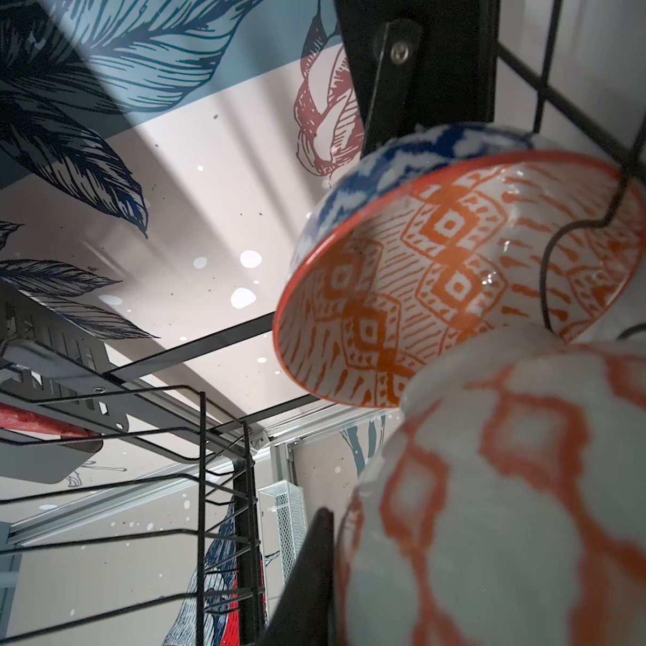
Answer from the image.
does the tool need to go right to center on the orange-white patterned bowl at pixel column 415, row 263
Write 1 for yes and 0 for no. 1
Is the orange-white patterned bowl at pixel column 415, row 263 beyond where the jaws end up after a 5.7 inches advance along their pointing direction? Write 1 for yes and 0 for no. 0
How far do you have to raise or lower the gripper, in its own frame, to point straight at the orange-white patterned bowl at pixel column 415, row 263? 1.5 inches up
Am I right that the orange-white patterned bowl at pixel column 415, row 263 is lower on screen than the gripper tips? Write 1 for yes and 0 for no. 0
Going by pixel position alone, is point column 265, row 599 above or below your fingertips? below
